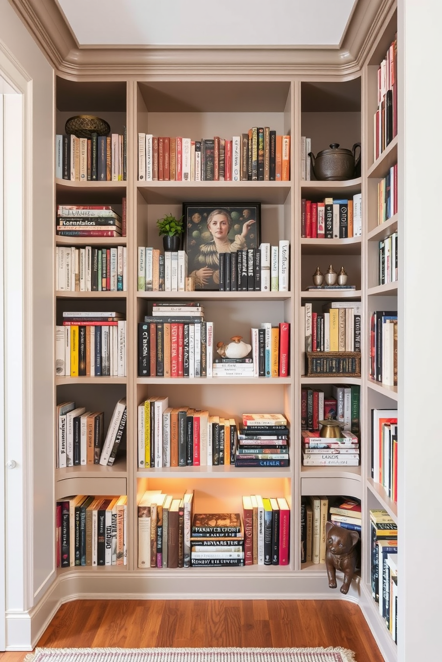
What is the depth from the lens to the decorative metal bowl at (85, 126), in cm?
219.9
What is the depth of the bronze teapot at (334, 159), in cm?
216.6
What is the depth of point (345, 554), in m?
2.041
